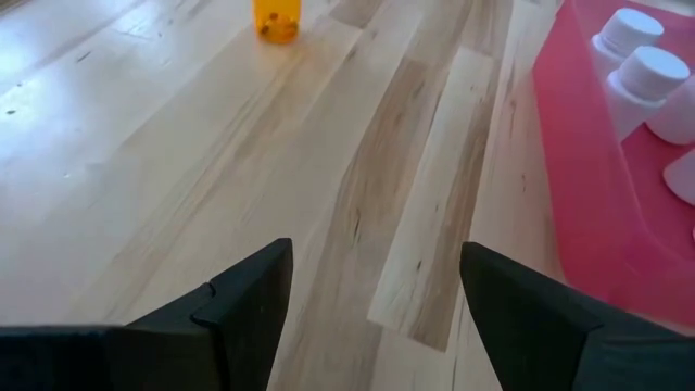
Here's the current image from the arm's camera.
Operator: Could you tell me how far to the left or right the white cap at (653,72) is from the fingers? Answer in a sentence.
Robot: Laterally, the white cap at (653,72) lies away from the gripper tips by 7.4 inches right.
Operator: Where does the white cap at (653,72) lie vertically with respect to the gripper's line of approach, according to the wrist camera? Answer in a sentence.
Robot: The up/down move of the end effector in its own frame that lines it up with the white cap at (653,72) is 2.2 inches up.
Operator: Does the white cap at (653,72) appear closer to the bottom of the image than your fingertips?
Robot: No.
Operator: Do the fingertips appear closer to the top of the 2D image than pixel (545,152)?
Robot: No.
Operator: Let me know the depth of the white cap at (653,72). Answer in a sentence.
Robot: The estimated depth of the white cap at (653,72) from the camera is 9.0 inches.
